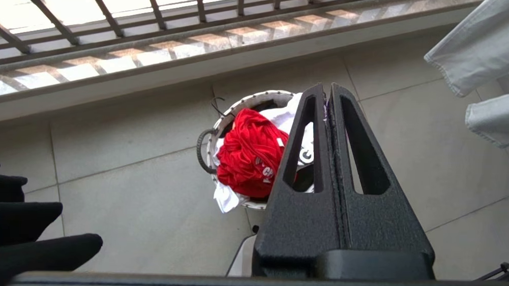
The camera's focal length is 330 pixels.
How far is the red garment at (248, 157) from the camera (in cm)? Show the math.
Physical size ≈ 23.5 cm
Edge pixels: (237, 192), (263, 116)
Size in the image = √((263 − 237)² + (192 − 116)²) = 80 px
Depth = focal length × physical size / size in the image = 330 × 23.5 / 80 = 96.9 cm
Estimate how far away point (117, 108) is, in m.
1.314
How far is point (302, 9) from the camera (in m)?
1.247
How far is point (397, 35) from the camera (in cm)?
160.0
